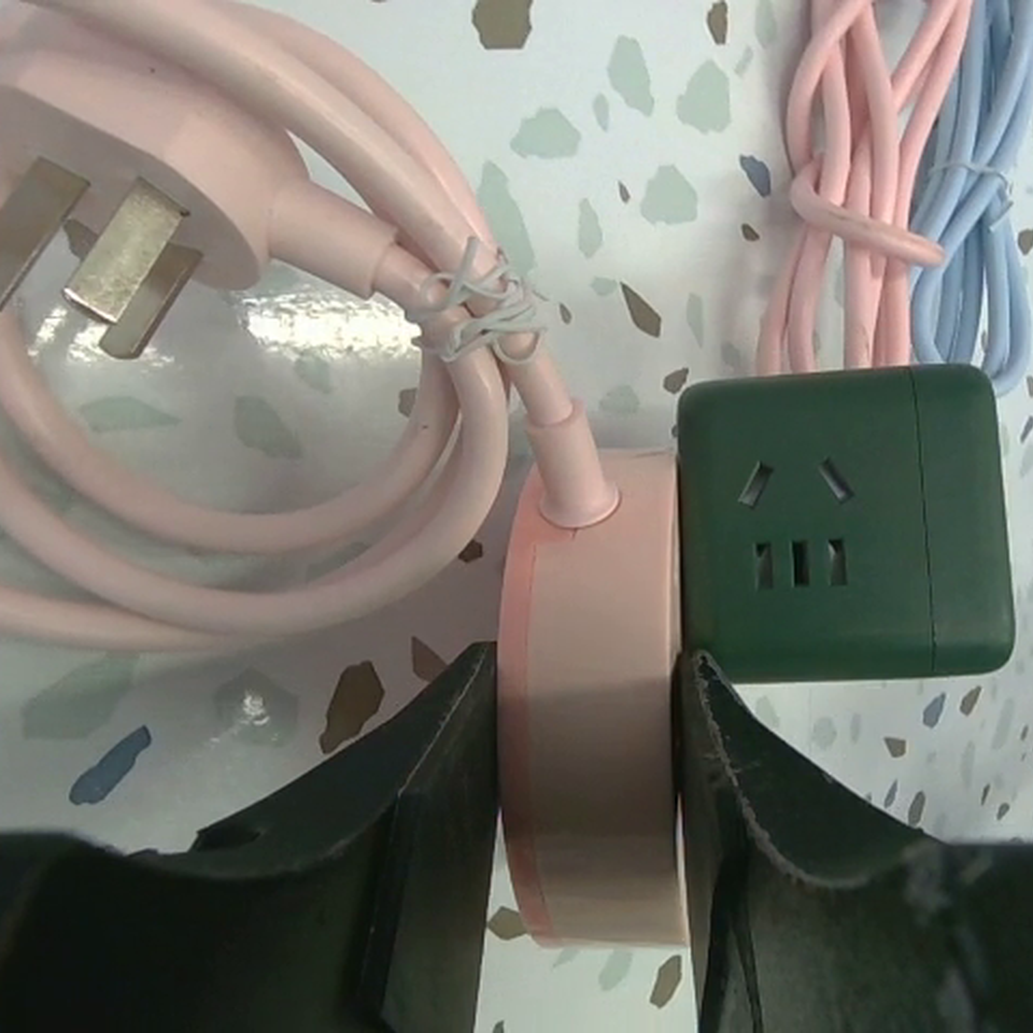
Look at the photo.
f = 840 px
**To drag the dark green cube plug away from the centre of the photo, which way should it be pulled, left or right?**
Right

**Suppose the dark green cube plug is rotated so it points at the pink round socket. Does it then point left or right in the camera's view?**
Left

